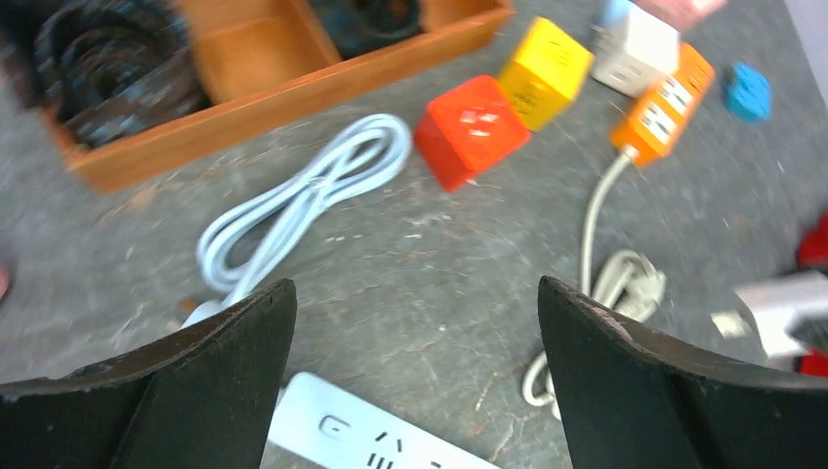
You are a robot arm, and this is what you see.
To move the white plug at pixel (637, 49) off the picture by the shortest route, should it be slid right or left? right
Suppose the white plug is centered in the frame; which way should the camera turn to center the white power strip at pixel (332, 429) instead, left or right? left
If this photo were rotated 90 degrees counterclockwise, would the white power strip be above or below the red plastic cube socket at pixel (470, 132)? below
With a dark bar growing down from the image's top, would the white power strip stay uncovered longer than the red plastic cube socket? yes
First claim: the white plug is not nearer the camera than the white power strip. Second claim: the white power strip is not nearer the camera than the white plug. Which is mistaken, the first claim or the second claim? the second claim
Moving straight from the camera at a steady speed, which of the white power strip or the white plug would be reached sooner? the white power strip
